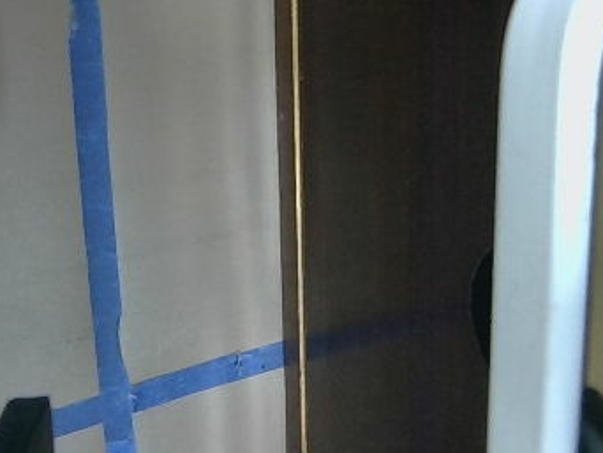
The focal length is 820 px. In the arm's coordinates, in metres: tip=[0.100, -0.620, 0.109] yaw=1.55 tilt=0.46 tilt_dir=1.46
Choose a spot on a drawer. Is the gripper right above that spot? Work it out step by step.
Drawer: pixel (413, 44)
Spot straight below the gripper: (117, 250)
Offset right in the image ≈ 0.055 m
Offset up in the image ≈ 0.067 m
Image right, in the arm's axes = (cos(yaw), sin(yaw)) = (cos(1.55), sin(1.55)) = (0.021, 1.000)
Image up, in the arm's axes = (-sin(yaw), cos(yaw)) = (-1.000, 0.021)
Move = offset right × image right + offset up × image up = 0.055 × (0.021, 1.000) + 0.067 × (-1.000, 0.021) = (-0.066, 0.056) m
Goal = tip + move = (0.100, -0.620) + (-0.066, 0.056) = (0.034, -0.564) m
Length of the move = √((-0.066)² + 0.056²) = 0.087 m
Lined up (within 0.02 m)? 0.087 ≥ 0.02, so no
